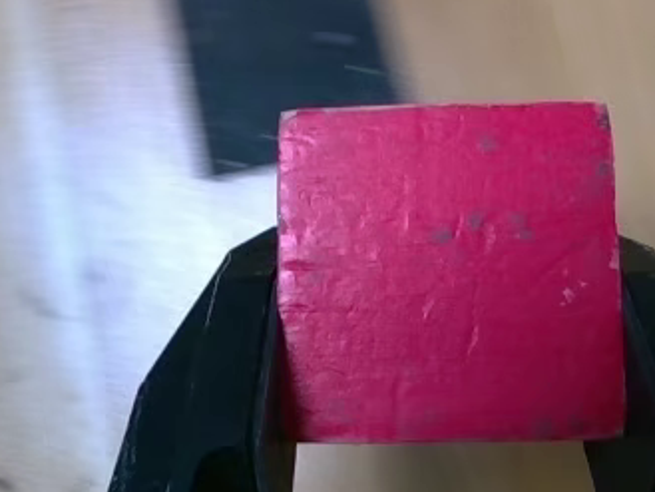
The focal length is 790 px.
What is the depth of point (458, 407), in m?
0.090
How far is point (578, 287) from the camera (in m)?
0.091
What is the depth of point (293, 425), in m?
0.091
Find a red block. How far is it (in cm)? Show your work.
Location: (444, 267)
Edge pixels: (277, 278), (617, 270)
Apparent span = √((617 − 277)² + (278 − 270)²) = 340 px
True span ≈ 4.0 cm
Depth = focal length × true span / apparent span = 790 × 4.0 / 340 = 9.3 cm
